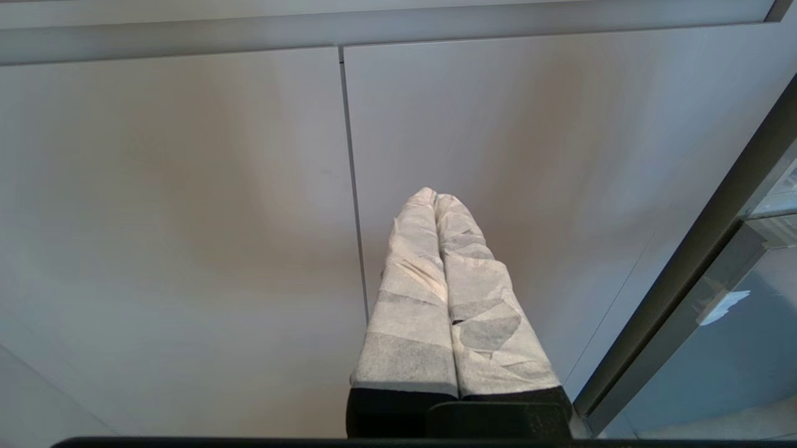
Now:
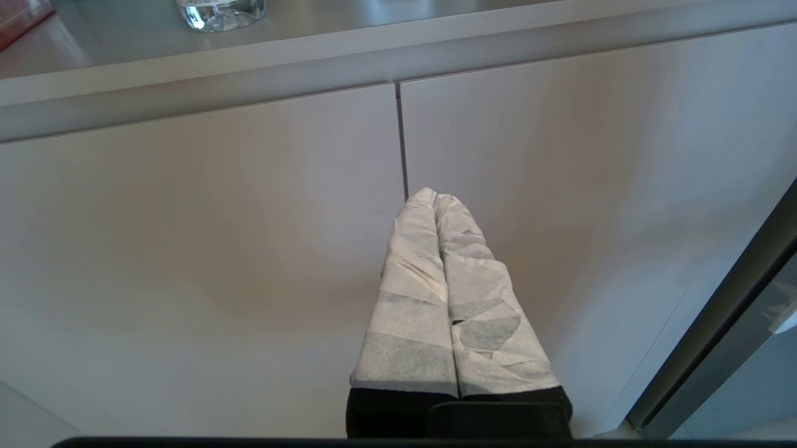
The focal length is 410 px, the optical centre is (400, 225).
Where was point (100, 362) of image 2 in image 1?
[53, 299]
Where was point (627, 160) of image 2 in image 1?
[564, 145]
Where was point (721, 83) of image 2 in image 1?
[649, 78]
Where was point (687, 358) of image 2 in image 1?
[629, 348]
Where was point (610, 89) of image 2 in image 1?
[544, 74]
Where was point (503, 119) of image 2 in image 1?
[443, 92]
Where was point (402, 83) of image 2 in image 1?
[346, 48]
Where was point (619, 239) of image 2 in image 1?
[559, 223]
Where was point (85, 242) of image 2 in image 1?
[39, 175]
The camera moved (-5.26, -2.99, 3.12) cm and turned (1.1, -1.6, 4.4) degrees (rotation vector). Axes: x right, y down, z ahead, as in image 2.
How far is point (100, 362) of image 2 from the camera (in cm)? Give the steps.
Match in image 1: (53, 299)
Lens distortion: small
Corrected for the turn = (53, 299) rotated by (-1.1, 1.6, -4.4) degrees = (78, 331)
Parallax in y = 331 - 362 = -31 px
Pixels from centre = 331 - 225 = 106 px
Depth = (focal length * move down - pixels from centre * move ahead) / parallax = (410 * (-2.99) - 106 * 3.12) / (-31) = (-1225.9 - 330.72) / (-31) = -1556.62 / (-31) = 50.2 cm
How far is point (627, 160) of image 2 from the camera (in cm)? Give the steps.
Match in image 1: (564, 145)
Lens distortion: small
Corrected for the turn = (564, 145) rotated by (-1.1, 1.6, -4.4) degrees = (570, 139)
Parallax in x = 570 - 627 = -57 px
Pixels from centre = 570 - 400 = 170 px
Depth = (focal length * move right - pixels from centre * move ahead) / parallax = (410 * (-5.26) - 170 * 3.12) / (-57) = (-2156.6 - 530.4) / (-57) = -2687 / (-57) = 47.1 cm
